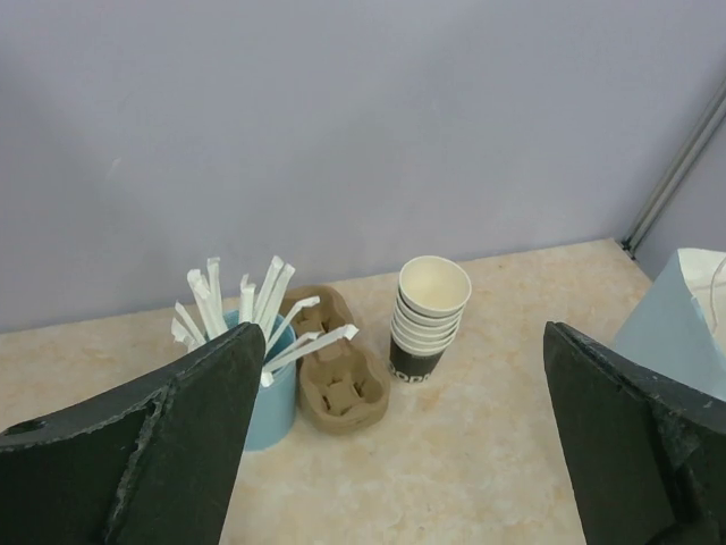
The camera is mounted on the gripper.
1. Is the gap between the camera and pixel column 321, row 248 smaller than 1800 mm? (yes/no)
Yes
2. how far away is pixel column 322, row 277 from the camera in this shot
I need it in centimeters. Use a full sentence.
From the viewpoint of this photo, pixel column 322, row 277 is 84.2 cm away.
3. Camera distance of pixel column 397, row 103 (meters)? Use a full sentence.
Looking through the camera, pixel column 397, row 103 is about 0.645 m away.
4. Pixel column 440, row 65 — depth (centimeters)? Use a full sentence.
The distance from the camera to pixel column 440, row 65 is 62.2 cm.
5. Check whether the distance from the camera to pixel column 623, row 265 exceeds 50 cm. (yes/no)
Yes
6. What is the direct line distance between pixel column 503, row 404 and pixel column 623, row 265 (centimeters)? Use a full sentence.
The vector from pixel column 503, row 404 to pixel column 623, row 265 has a length of 45.8 cm.
